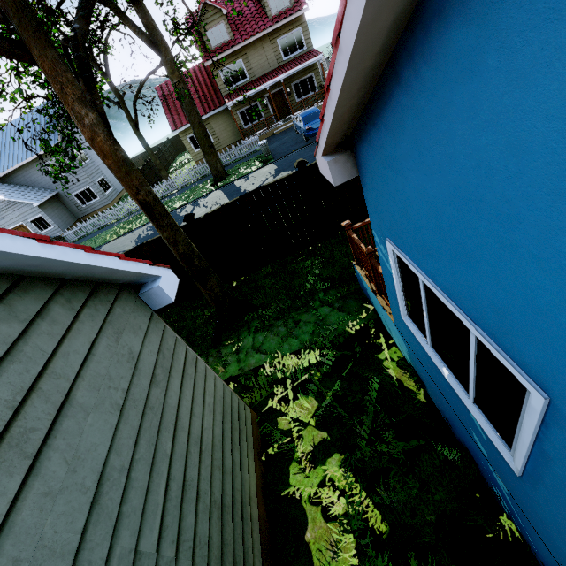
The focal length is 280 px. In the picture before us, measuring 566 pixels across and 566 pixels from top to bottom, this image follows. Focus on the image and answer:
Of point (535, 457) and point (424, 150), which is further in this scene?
point (535, 457)

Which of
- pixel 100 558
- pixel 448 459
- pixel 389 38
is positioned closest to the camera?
pixel 389 38

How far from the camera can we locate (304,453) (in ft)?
15.4

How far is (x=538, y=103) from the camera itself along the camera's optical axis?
0.97 meters

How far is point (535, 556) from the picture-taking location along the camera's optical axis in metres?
2.85

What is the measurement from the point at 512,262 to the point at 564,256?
0.31 meters

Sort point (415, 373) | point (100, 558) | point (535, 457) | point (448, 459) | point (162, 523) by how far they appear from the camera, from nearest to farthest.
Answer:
point (100, 558) < point (535, 457) < point (162, 523) < point (448, 459) < point (415, 373)

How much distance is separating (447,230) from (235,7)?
29285 mm

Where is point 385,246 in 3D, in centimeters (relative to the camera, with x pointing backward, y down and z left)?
(-343, -45, -124)

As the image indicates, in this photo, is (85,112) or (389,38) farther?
(85,112)

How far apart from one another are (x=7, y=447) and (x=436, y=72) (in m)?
3.11

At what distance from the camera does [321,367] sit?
19.4 feet

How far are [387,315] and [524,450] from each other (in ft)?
10.0

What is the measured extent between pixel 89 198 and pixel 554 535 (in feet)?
112

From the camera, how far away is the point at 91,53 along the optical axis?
19031mm

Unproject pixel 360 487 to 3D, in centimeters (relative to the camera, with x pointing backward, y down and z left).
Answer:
(-409, 296, -112)

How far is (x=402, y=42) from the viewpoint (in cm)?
152

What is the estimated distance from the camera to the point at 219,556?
114 inches

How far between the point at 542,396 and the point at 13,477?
307 cm

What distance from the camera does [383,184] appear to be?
2.65 metres

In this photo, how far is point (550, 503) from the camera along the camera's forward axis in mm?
2121

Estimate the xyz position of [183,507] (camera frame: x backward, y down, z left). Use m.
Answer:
(-2.73, 2.16, 0.96)

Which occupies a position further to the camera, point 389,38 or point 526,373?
point 526,373
